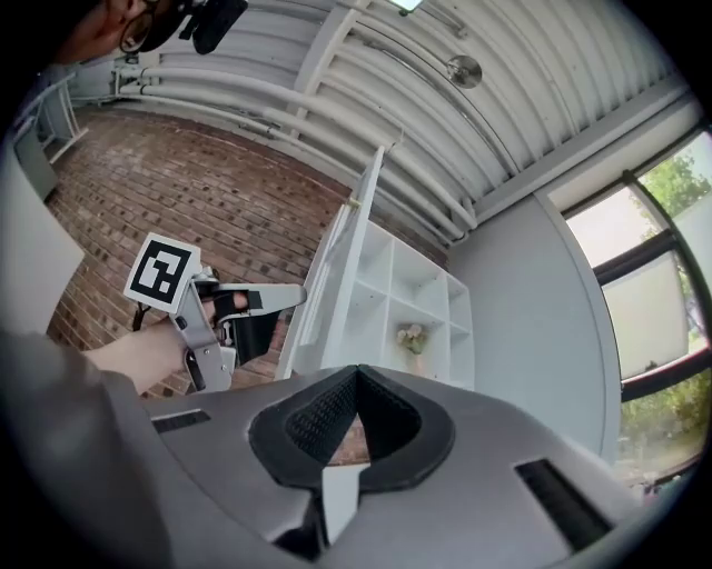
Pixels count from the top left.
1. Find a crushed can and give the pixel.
Not in the image
